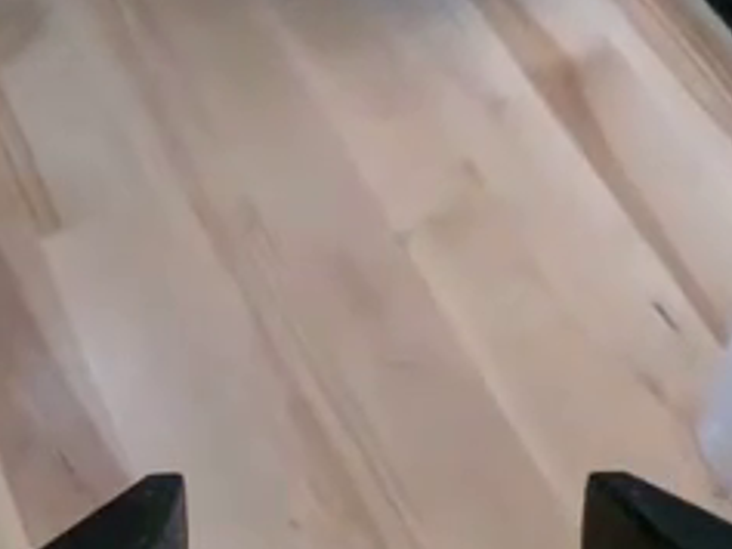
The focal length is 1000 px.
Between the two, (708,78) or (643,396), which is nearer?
(643,396)

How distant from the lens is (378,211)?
42.3 cm

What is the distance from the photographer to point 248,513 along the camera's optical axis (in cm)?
35.9

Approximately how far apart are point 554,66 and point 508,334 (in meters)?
0.14

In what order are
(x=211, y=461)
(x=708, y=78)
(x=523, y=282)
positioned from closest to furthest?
(x=211, y=461)
(x=523, y=282)
(x=708, y=78)

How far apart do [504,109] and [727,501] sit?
0.19 m

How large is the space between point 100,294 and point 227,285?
52 millimetres

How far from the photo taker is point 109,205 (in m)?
0.42

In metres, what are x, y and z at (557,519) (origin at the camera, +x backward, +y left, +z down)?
(-0.360, -0.069, 0.089)

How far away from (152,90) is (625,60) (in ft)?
0.70

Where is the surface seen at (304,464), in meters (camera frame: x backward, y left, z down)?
(-0.368, 0.023, 0.071)

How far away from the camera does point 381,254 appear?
0.41 meters

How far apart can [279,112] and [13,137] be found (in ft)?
0.39

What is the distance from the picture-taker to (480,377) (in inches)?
15.23

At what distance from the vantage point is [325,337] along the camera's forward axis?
1.293 ft

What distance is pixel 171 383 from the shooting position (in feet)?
1.26

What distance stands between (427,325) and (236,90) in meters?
0.14

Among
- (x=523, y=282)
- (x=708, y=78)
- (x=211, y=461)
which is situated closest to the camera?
(x=211, y=461)

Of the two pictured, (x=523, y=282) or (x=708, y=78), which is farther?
(x=708, y=78)

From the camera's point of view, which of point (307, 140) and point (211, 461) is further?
point (307, 140)

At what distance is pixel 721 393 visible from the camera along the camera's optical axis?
34.9cm

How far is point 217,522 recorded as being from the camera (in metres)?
0.36

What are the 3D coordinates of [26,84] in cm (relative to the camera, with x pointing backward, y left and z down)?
(-45.4, 15.6, -8.7)
